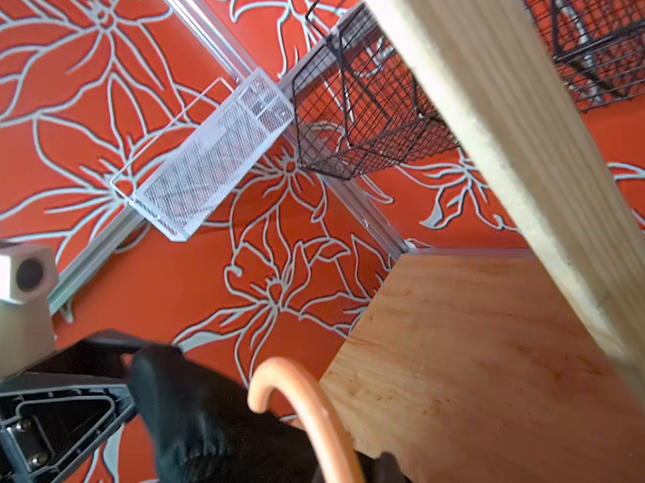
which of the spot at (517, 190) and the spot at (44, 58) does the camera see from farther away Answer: It would be the spot at (44, 58).
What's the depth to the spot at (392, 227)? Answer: I'd estimate 34.3 inches.
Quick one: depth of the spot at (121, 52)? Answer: Around 27.1 inches.
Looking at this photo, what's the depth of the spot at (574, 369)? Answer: Roughly 16.3 inches.
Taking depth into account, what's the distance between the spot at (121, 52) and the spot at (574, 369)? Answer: 30.5 inches or so.
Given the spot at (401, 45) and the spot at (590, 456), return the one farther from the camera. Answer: The more distant is the spot at (590, 456).
